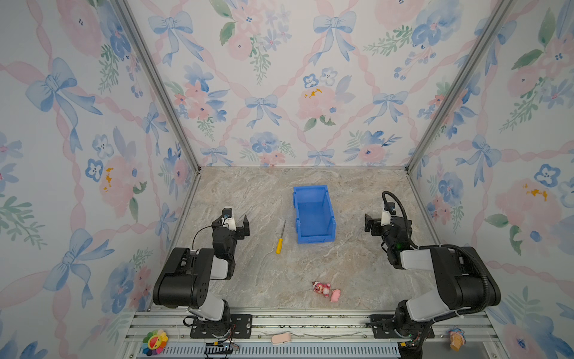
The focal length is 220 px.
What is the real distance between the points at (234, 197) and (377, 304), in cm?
76.1
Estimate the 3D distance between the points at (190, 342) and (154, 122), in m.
0.812
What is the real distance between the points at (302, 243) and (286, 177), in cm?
38.5
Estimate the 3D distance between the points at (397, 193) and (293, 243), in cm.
59.0
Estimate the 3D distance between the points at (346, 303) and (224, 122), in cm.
92.2
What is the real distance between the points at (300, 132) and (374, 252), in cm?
64.0
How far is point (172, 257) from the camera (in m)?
0.504
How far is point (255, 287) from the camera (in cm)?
83.9
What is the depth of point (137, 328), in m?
0.765
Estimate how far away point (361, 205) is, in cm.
107.4
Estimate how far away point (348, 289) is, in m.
0.837
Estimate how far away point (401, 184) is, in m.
1.159
